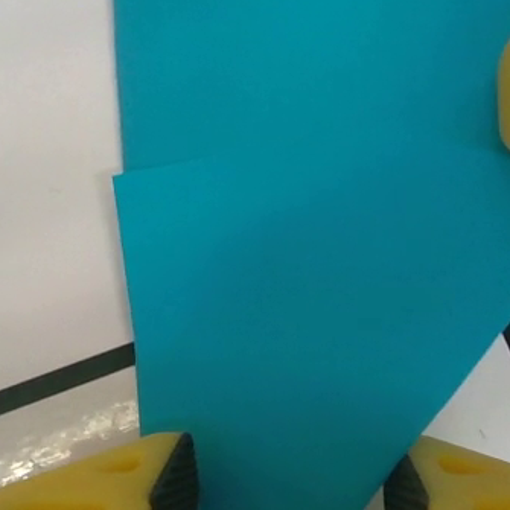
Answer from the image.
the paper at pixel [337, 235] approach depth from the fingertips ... 2.8 cm
